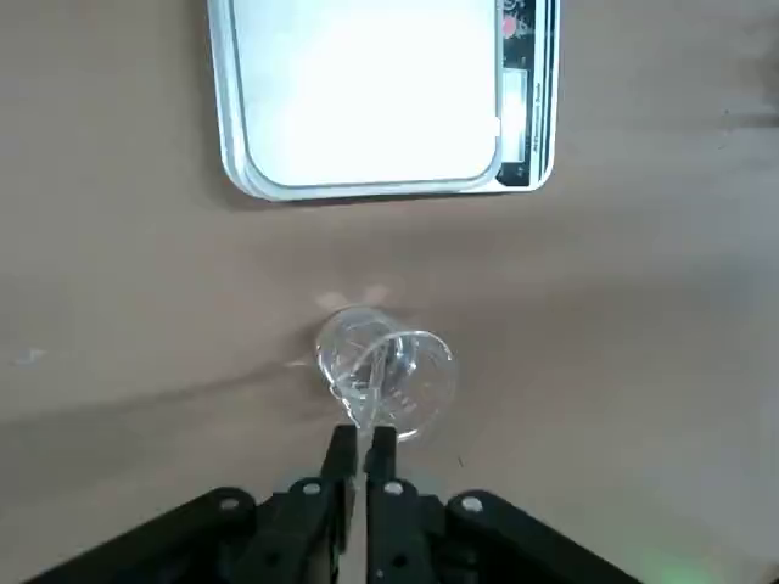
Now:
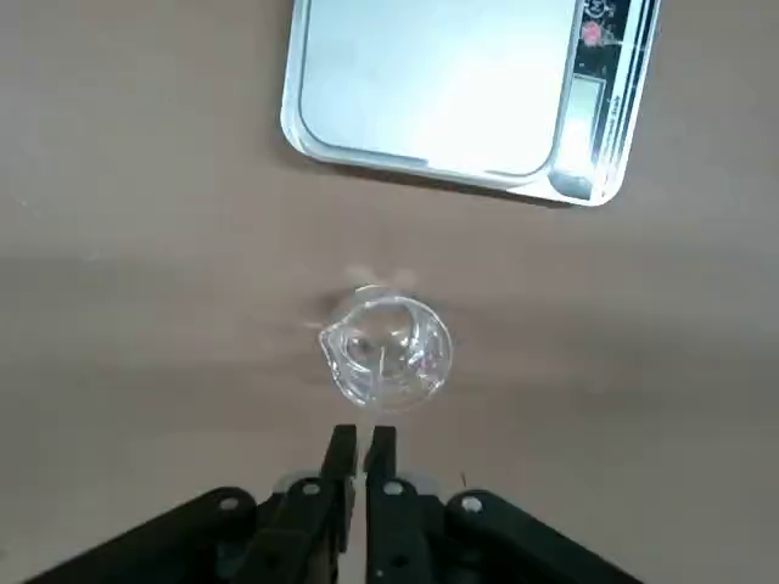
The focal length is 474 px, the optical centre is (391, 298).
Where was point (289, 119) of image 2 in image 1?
[238, 168]
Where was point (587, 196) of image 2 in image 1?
[526, 182]
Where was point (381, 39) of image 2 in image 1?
[318, 66]
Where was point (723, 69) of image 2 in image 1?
[614, 40]
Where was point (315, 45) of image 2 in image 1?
[251, 83]
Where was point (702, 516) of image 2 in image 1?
[648, 425]
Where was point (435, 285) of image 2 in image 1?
[404, 293]
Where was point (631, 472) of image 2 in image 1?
[592, 408]
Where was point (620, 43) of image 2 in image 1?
[533, 32]
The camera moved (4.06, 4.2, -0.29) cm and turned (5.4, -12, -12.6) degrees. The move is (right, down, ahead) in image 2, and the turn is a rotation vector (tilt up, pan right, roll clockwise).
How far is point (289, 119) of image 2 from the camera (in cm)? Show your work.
In image 1: (238, 168)
Lens distortion: small
With the camera's turn undone = (238, 168) rotated by (-5.4, 12, 12.6) degrees = (369, 201)
Disparity in y = 201 − 119 = 82 px
Pixels from centre = 201 − 298 = -97 px
Depth = (focal length × move down − pixels from centre × move ahead) / disparity = (474 × 4.2 − (-97) × (-0.29)) / 82 = (1990.8 − 28.13) / 82 = 1962.67 / 82 = 23.9 cm
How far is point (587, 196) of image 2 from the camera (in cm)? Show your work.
In image 1: (526, 182)
Lens distortion: small
With the camera's turn undone = (526, 182) rotated by (-5.4, 12, 12.6) degrees = (658, 266)
Disparity in x = 658 − 587 = 71 px
Pixels from centre = 658 − 391 = 267 px
Depth = (focal length × move right − pixels from centre × move ahead) / disparity = (474 × 4.06 − 267 × (-0.29)) / 71 = (1924.44 − (-77.43)) / 71 = 2001.87 / 71 = 28.2 cm
